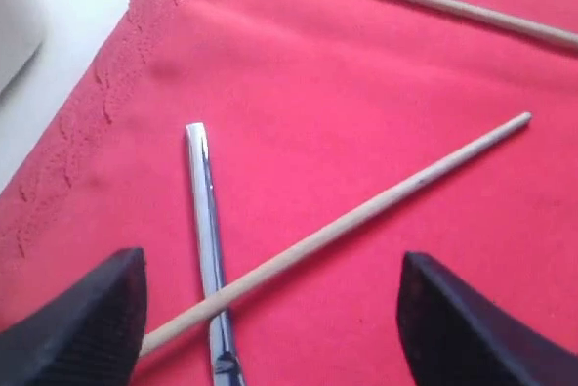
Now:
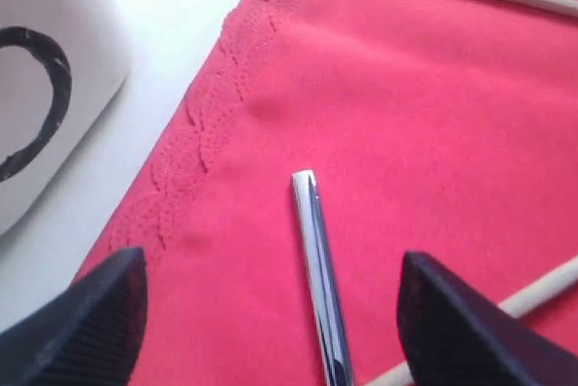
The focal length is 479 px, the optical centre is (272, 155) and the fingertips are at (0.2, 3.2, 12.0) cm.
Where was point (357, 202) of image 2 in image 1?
[240, 149]
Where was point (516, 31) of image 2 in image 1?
[375, 14]
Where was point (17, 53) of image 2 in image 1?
out of view
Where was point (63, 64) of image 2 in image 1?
out of view
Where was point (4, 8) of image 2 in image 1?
out of view
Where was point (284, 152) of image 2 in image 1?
[179, 108]
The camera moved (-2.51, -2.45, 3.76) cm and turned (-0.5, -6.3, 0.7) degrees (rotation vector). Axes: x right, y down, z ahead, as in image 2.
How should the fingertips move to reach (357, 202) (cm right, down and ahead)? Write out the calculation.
Match in image 1: (240, 149)
Lens distortion: small
Without the rotation = (240, 149) rotated by (0.5, 6.3, -0.7) degrees = (293, 145)
Parallax in x = 293 - 357 = -64 px
Pixels from centre = 293 - 272 = 21 px
Depth = (focal length * move right - pixels from centre * move ahead) / parallax = (479 * (-2.51) - 21 * 3.76) / (-64) = (-1202.29 - 78.96) / (-64) = -1281.25 / (-64) = 20.0 cm
Right of the camera = (x - centre x) * depth / focal length = (357 - 272) * 20.0 / 479 = 3.5 cm
Down from the camera = (y - centre y) * depth / focal length = (202 - 155) * 20.0 / 479 = 2.0 cm
Offset = (right, down, depth) - fingertips = (3.5, 2.0, 20.0) - (0.2, 3.2, 12.0) = (3.3, -1.2, 8.0) cm
If I closed now, would that point be between the fingertips? no
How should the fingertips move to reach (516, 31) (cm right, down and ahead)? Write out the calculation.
Match in image 1: (375, 14)
Lens distortion: small
Without the rotation = (375, 14) rotated by (0.5, 6.3, -0.7) degrees = (430, 3)
Parallax in x = 430 - 516 = -86 px
Pixels from centre = 430 - 272 = 158 px
Depth = (focal length * move right - pixels from centre * move ahead) / parallax = (479 * (-2.51) - 158 * 3.76) / (-86) = (-1202.29 - 594.08) / (-86) = -1796.37 / (-86) = 20.9 cm
Right of the camera = (x - centre x) * depth / focal length = (516 - 272) * 20.9 / 479 = 10.6 cm
Down from the camera = (y - centre y) * depth / focal length = (31 - 155) * 20.9 / 479 = -5.4 cm
Offset = (right, down, depth) - fingertips = (10.6, -5.4, 20.9) - (0.2, 3.2, 12.0) = (10.4, -8.6, 8.9) cm
If I closed now, would that point be between the fingertips? no
